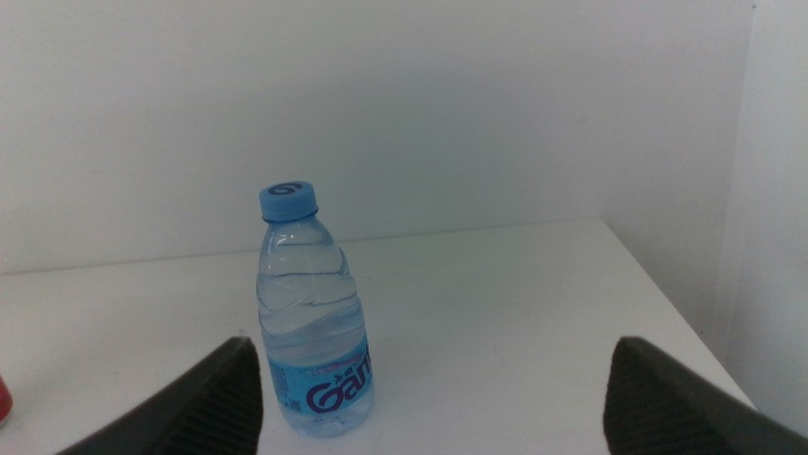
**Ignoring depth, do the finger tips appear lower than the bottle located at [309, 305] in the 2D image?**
Yes.

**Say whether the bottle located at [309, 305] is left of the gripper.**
yes

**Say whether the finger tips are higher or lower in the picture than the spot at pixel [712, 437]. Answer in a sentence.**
The finger tips are higher in the picture.

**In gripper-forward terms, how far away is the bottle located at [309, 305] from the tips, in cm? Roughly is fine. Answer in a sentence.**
Moving straight along its axis, the tool tip reaches the level of the bottle located at [309, 305] after 20 centimetres.

